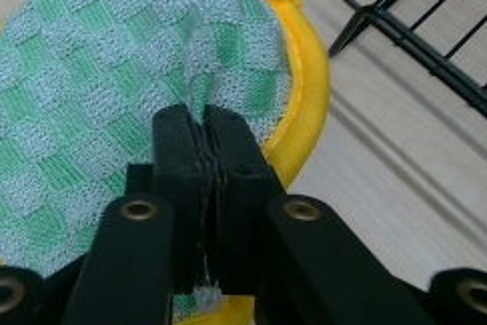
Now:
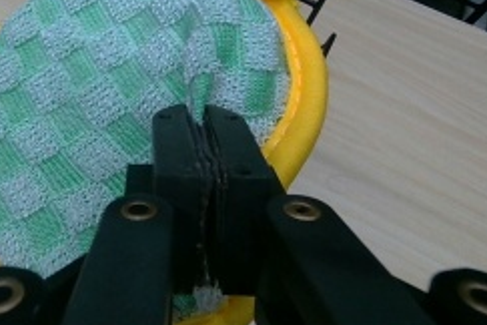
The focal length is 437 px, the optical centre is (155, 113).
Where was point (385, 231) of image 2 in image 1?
out of view
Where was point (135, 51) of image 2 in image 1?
moved
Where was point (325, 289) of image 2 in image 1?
on the gripper
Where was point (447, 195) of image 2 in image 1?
out of view
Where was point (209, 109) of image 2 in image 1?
moved
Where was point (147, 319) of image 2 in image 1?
on the gripper
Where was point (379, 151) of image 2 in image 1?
out of view
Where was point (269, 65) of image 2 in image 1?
moved
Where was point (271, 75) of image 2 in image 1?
moved
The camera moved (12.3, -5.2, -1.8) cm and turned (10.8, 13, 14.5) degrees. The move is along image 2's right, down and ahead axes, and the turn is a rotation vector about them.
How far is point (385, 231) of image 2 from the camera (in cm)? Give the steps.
Match in image 1: out of view, so can't triangulate
Depth ~ 26.6 cm
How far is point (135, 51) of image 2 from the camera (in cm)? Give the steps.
Match in image 1: it moved, so can't triangulate
Depth ~ 13.1 cm
